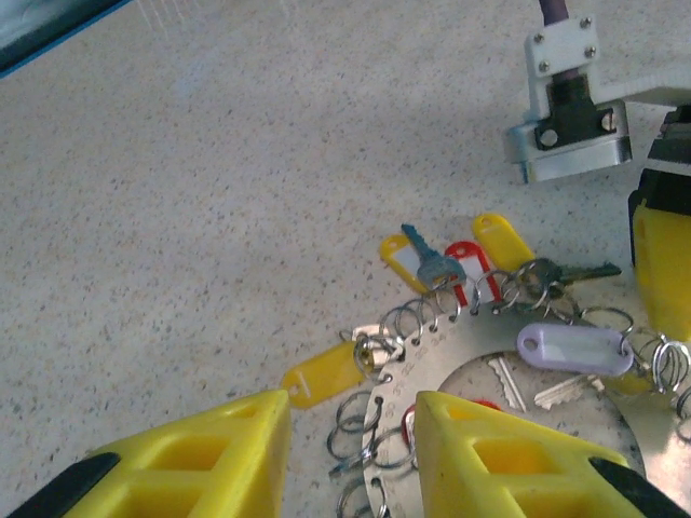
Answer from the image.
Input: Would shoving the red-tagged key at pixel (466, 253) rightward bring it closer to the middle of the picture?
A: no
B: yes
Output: A
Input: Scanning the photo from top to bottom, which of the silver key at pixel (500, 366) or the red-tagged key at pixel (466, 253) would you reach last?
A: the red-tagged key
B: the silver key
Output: B
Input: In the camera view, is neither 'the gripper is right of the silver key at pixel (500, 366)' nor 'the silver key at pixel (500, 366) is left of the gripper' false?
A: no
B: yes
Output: A
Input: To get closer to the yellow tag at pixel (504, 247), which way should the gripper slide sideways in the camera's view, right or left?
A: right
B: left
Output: A
